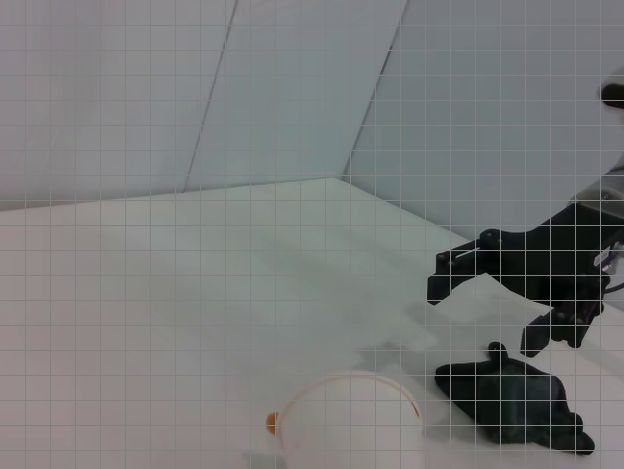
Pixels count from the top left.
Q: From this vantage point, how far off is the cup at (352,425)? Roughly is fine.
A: 26 cm.
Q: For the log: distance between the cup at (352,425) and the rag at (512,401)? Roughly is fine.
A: Approximately 18 cm.
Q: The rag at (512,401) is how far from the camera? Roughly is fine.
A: The camera is 40 cm from the rag at (512,401).
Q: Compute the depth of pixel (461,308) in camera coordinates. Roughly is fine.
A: That's 62 cm.
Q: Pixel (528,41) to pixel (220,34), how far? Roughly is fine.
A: Somewhere around 46 cm.
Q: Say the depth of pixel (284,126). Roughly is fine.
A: I'd estimate 78 cm.
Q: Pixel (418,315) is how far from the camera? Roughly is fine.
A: 57 cm or so.
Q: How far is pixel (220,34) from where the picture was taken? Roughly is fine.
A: Approximately 60 cm.
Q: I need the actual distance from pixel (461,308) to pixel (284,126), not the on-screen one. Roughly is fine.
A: Approximately 33 cm.
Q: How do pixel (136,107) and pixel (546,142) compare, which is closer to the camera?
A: Closer: pixel (136,107)
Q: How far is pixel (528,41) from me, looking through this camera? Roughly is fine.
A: The camera is 83 cm from pixel (528,41).
